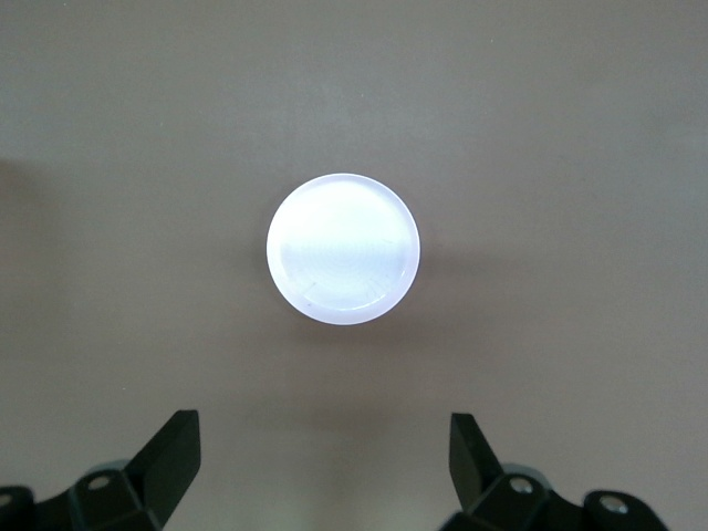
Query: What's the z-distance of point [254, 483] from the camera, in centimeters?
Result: 58.7 cm
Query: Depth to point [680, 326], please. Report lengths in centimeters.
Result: 54.9 cm
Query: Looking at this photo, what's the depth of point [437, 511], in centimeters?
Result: 58.9 cm
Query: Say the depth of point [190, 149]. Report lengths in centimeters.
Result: 51.4 cm
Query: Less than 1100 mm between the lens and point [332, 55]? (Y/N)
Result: Y
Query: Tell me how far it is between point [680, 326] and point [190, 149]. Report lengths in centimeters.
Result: 65.8 cm
